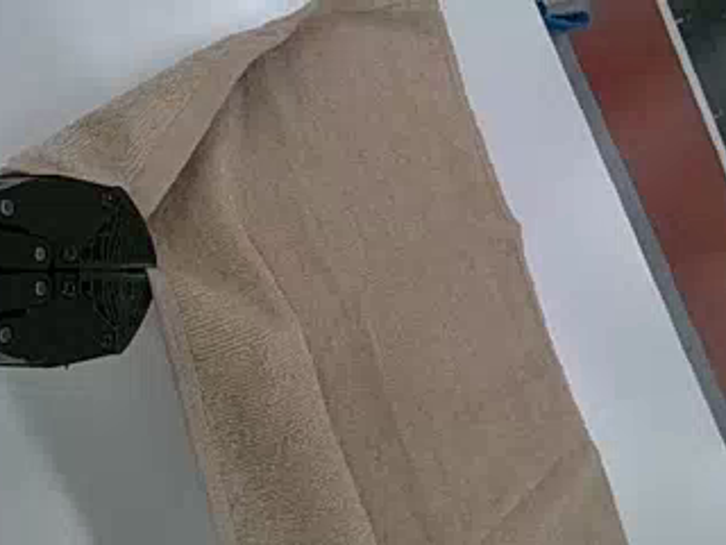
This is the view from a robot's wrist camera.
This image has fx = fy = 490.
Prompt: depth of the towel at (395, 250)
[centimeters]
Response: The camera is 33.2 cm from the towel at (395, 250).

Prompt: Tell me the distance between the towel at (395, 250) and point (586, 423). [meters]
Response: About 0.231 m, straight-line.

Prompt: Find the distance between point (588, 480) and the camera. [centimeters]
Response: I'd say 40.5 cm.

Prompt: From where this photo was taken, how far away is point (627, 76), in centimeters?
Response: 221.0 cm, roughly.

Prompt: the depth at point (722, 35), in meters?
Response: It's 2.860 m away.

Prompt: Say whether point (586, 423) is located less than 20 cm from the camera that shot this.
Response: No

